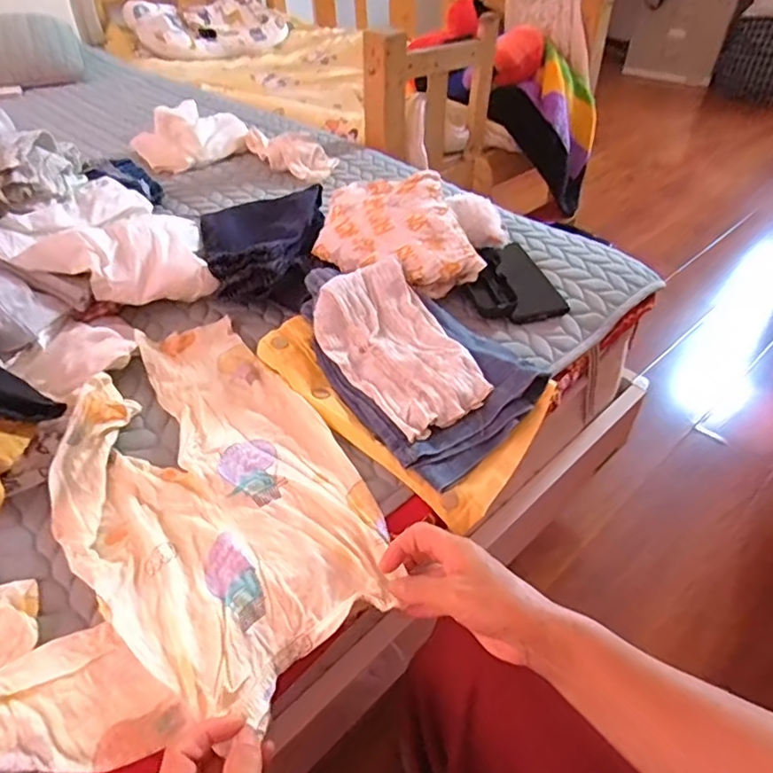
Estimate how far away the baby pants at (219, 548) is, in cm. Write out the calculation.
Opposite edges: (135, 334), (392, 607)
Actual span ≈ 33.7 cm
Span in the image = √((392 − 135)² + (607 − 334)²) = 375 px
Focal length ≈ 570 px
Distance = focal length × actual span / span in the image = 570 × 33.7 / 375 = 51.2 cm
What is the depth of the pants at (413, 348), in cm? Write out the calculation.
Opposite edges: (338, 275), (453, 423)
Actual span ≈ 19.6 cm
Span in the image = √((453 − 338)² + (423 − 275)²) = 187 px
Distance = focal length × actual span / span in the image = 570 × 19.6 / 187 = 59.7 cm
